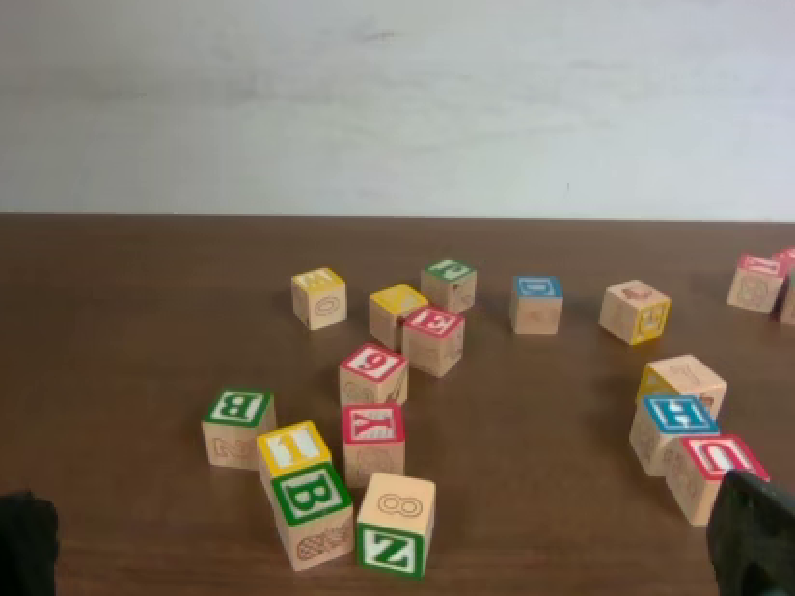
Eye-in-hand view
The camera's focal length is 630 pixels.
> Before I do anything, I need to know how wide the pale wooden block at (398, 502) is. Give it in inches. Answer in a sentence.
To grasp the pale wooden block at (398, 502), the gripper must open about 1.3 inches.
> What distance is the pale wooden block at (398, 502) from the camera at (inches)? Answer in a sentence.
The estimated depth of the pale wooden block at (398, 502) from the camera is 10.8 inches.
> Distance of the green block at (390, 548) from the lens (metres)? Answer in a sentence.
In this image, the depth of the green block at (390, 548) is roughly 0.268 metres.
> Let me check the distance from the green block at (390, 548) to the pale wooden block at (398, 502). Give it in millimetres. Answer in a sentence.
From the green block at (390, 548) to the pale wooden block at (398, 502) it is 19 millimetres.
